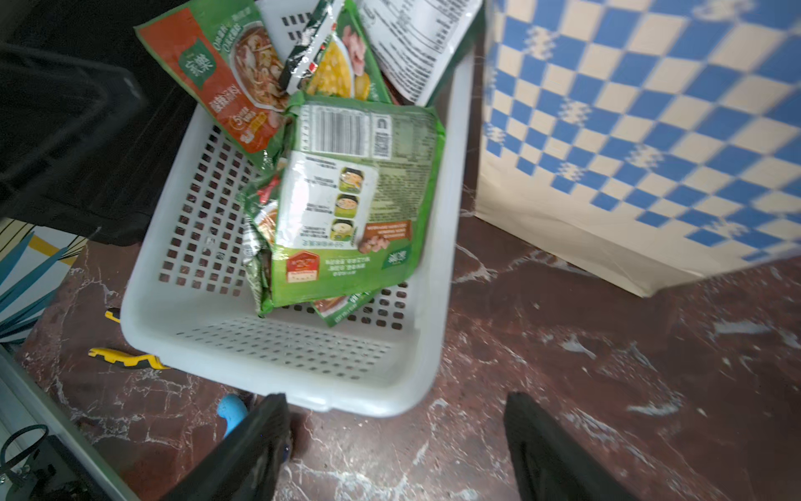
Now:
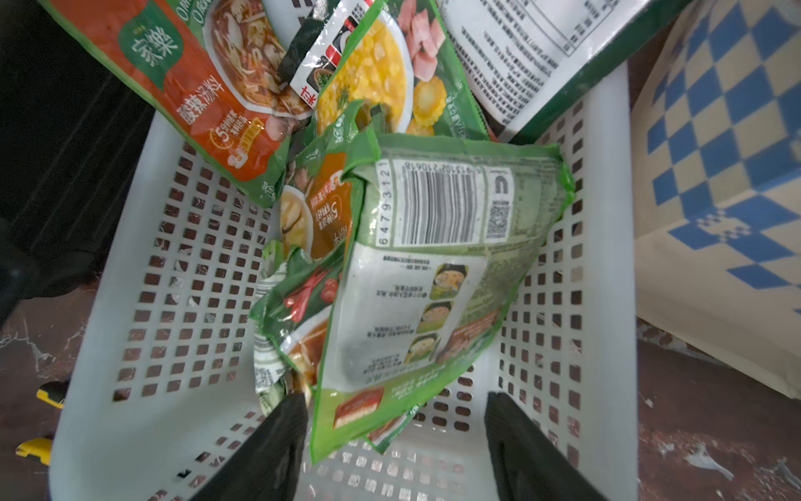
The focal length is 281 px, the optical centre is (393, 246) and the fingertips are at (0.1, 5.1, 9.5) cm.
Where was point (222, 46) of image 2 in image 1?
[241, 66]
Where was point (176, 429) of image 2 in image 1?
[196, 312]
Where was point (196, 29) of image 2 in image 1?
[224, 55]
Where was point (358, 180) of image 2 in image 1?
[292, 115]
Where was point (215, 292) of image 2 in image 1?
[225, 238]
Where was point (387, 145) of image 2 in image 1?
[310, 99]
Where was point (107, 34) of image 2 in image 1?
[172, 57]
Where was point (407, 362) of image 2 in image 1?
[332, 239]
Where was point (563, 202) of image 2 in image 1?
[436, 142]
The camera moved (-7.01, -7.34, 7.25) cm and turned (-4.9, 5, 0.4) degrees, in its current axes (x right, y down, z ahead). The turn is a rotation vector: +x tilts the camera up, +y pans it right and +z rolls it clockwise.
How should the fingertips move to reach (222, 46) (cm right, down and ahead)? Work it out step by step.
Match in image 1: (241, 66)
Lens distortion: small
With the camera's turn undone = (241, 66) rotated by (4.9, -5, -0.4) degrees = (195, 20)
Parallax in x = 195 - 222 = -27 px
Pixels from centre = 195 - 393 = -198 px
Depth = (focal length * move right - pixels from centre * move ahead) / parallax = (281 * (-7.01) - (-198) * 7.25) / (-27) = (-1969.81 - (-1435.5)) / (-27) = -534.31 / (-27) = 19.8 cm
Right of the camera ≈ -12.0 cm
Down from the camera ≈ -13.1 cm
Offset = (right, down, depth) - fingertips = (-12.0, -13.1, 19.8) - (0.1, 5.1, 9.5) = (-12.1, -18.2, 10.3) cm
Is that point where the fingertips would close? no
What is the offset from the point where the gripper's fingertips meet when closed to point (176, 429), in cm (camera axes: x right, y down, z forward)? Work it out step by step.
Match in image 1: (196, 312)
Lens distortion: small
With the camera's turn undone = (196, 312) rotated by (4.9, -5, -0.4) degrees = (161, 292)
Parallax in y = 292 - 429 = -137 px
Pixels from centre = 292 - 246 = 46 px
Depth = (focal length * move down - pixels from centre * move ahead) / parallax = (281 * (-7.34) - 46 * 7.25) / (-137) = (-2062.54 - 333.5) / (-137) = -2396.04 / (-137) = 17.5 cm
Right of the camera ≈ -13.5 cm
Down from the camera ≈ 10.7 cm
Offset = (right, down, depth) - fingertips = (-13.5, 10.7, 17.5) - (0.1, 5.1, 9.5) = (-13.6, 5.6, 8.0) cm
Is that point where the fingertips would close? no
